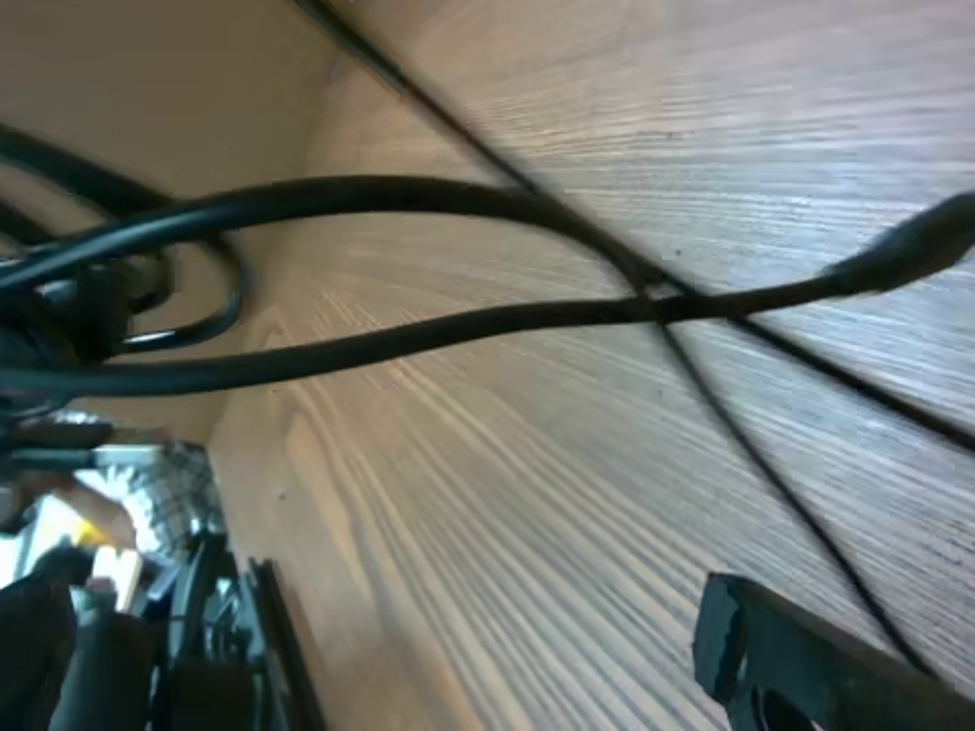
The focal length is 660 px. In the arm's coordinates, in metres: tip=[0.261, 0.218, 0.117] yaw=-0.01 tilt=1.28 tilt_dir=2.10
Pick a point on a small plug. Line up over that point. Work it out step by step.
Small plug: at (937, 236)
Going straight down, the gripper lands at: (889, 661)
Offset right in the image ≈ 0.046 m
Offset up in the image ≈ 0.093 m
Image right, in the arm's axes = (cos(yaw), sin(yaw)) = (cos(-0.01), sin(-0.01)) = (1.000, -0.010)
Image up, in the arm's axes = (-sin(yaw), cos(yaw)) = (0.010, 1.000)
Move = offset right × image right + offset up × image up = 0.046 × (1.000, -0.010) + 0.093 × (0.010, 1.000) = (0.047, 0.093) m
Target = tip + move = (0.261, 0.218) + (0.047, 0.093) = (0.308, 0.311) m
Length of the move = √(0.047² + 0.093²) = 0.104 m
Already lined up (within 0.02 m)? 0.104 ≥ 0.02, so no
